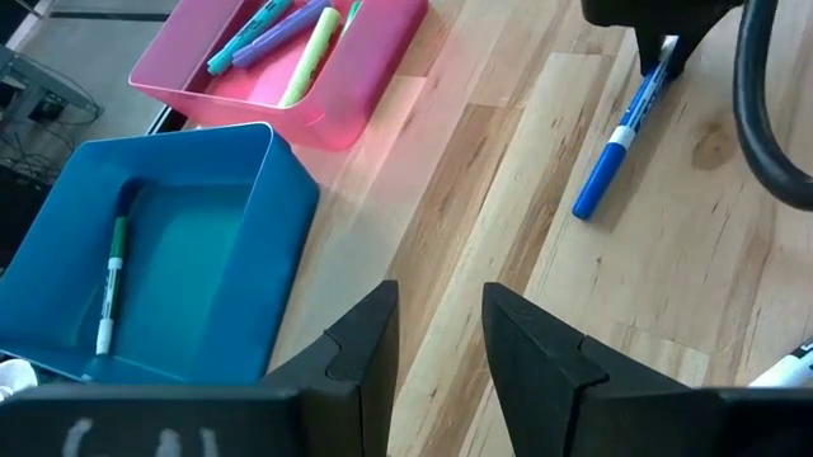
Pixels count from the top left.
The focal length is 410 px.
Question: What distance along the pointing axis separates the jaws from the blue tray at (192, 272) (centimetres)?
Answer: That'd be 21.6 centimetres.

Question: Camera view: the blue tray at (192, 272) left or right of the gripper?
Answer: Left for the blue tray at (192, 272).

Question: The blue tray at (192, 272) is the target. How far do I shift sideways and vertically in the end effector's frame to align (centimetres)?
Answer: Go 19.4 centimetres to the left and 9.4 centimetres down.

